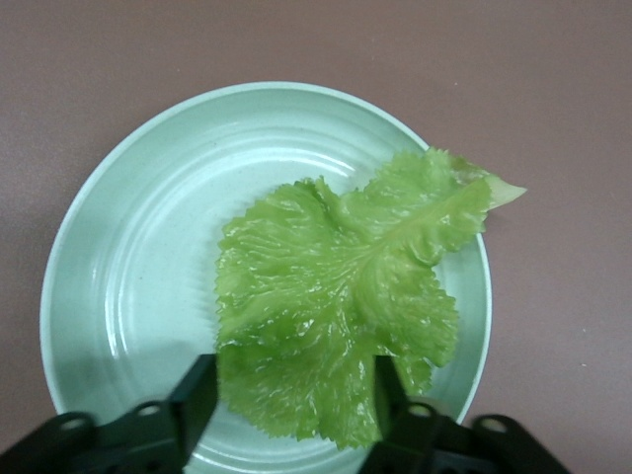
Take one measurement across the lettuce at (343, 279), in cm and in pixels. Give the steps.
Physical size ≈ 14.0 cm
Edges: (275, 437), (398, 153)
Size in pixels = √((398 - 275)² + (437 - 153)²) = 309 px
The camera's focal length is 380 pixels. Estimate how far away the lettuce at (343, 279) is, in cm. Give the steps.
Distance = focal length · physical size / size in pixels = 380 · 14.0 / 309 = 17.2 cm
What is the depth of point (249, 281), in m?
0.168
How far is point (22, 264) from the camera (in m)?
0.155
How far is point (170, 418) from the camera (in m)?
0.110
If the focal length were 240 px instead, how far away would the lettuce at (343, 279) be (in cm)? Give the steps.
Distance = focal length · physical size / size in pixels = 240 · 14.0 / 309 = 10.9 cm
